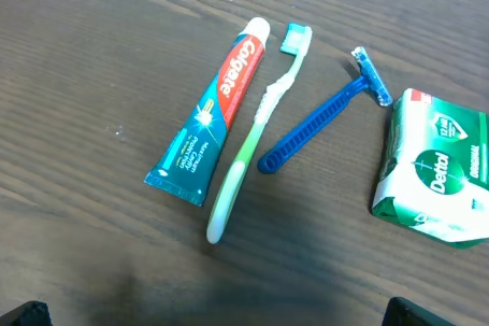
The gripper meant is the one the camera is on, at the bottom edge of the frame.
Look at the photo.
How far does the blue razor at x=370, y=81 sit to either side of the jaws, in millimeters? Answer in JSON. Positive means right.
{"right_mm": 111}
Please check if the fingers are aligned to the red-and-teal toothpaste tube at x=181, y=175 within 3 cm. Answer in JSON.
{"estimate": true}
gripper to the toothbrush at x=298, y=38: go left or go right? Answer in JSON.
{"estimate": "right"}
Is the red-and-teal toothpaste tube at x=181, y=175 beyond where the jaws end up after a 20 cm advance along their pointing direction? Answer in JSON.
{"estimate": false}
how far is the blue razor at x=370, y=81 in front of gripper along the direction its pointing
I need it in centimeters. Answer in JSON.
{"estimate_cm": 17.6}
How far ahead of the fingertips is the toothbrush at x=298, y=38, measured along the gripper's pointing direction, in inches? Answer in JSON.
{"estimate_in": 8.3}
